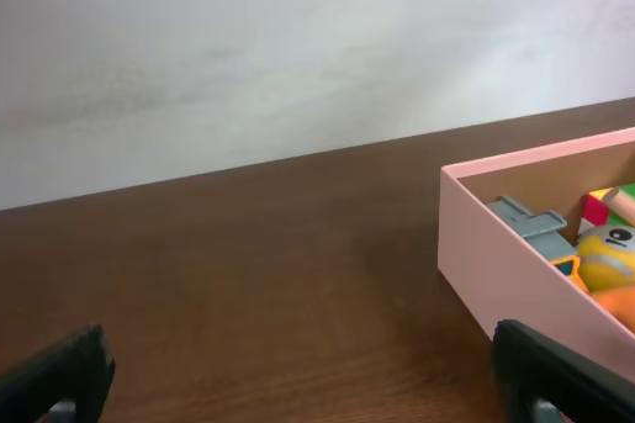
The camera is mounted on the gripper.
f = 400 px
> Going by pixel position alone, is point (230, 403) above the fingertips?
no
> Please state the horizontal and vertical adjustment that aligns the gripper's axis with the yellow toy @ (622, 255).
right 8.6 in, down 3.2 in
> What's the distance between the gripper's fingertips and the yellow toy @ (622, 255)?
11.1 in
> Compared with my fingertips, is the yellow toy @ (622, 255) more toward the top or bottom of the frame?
top
